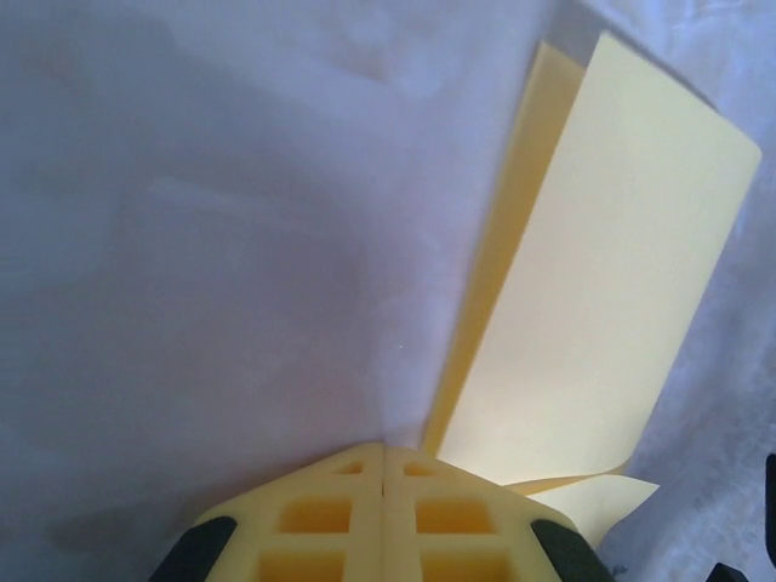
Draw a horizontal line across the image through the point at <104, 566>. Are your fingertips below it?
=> no
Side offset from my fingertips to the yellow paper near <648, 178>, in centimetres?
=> right by 6.4cm
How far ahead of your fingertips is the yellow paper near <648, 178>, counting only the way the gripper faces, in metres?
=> about 0.048m
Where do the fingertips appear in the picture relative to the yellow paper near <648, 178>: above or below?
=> below
